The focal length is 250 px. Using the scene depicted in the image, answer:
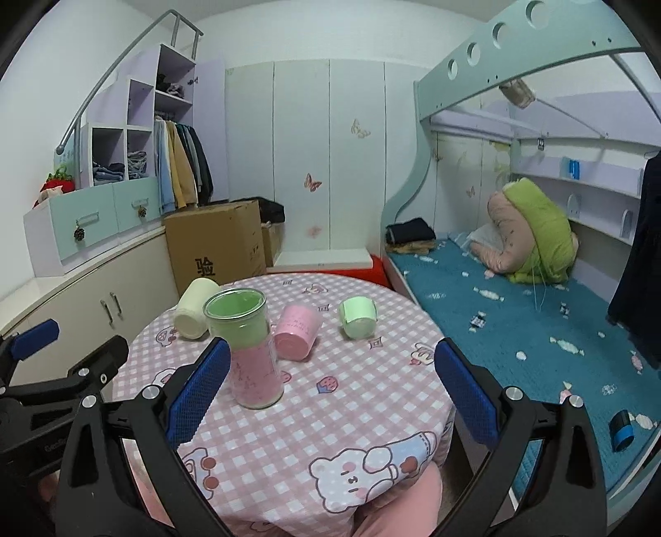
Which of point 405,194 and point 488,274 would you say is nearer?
point 488,274

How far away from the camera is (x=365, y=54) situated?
1.35 m

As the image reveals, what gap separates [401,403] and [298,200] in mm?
1646

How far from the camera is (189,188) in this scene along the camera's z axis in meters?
1.28

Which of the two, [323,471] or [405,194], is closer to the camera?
[323,471]

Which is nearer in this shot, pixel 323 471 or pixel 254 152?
pixel 323 471

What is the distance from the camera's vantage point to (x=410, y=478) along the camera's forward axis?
0.18m

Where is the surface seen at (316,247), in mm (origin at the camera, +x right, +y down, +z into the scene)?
(-103, -160, 1877)

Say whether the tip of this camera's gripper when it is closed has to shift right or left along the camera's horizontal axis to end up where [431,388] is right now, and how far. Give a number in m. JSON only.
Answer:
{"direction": "right", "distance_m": 0.126}

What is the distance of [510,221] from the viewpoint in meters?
1.18

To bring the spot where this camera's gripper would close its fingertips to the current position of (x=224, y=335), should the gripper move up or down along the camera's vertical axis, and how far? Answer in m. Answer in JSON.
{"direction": "down", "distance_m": 0.027}

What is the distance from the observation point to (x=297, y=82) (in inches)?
56.34

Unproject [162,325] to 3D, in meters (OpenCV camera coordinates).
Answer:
(-0.341, 0.114, 0.428)

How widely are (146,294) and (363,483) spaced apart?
3.879 ft

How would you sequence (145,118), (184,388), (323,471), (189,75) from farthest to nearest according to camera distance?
(189,75), (145,118), (323,471), (184,388)

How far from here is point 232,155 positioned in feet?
5.27

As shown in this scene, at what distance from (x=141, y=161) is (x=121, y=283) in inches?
28.04

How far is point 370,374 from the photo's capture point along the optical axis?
318 mm

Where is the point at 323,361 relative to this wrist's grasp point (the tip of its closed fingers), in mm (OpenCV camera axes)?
(-11, 95, 219)

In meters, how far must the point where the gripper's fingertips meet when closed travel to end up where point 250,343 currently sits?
0.14

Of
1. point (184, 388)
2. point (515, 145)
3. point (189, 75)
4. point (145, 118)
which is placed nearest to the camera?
point (184, 388)

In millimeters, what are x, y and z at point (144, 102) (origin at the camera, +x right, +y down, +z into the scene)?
(-1062, -953, 924)

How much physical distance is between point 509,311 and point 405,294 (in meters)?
0.54

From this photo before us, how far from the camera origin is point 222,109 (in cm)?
142.5

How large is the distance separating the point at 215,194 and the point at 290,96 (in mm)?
877

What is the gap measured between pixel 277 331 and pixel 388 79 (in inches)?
73.45

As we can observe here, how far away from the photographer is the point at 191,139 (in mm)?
1325
